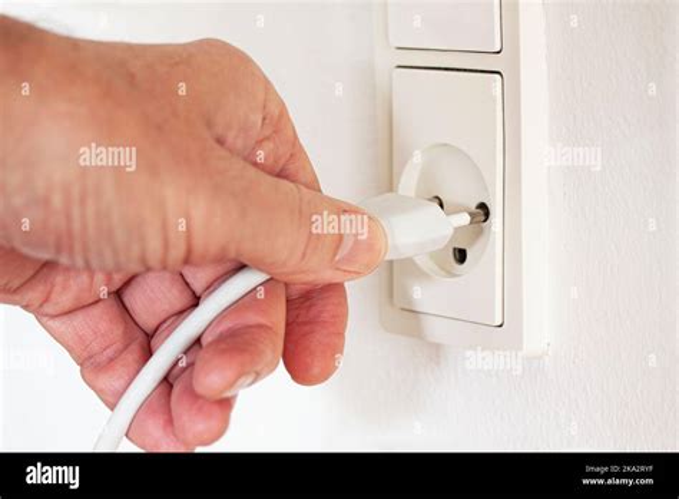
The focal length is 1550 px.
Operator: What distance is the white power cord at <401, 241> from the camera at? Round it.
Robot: about 44cm
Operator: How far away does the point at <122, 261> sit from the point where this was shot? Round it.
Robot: about 40cm
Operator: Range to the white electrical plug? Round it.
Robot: about 44cm
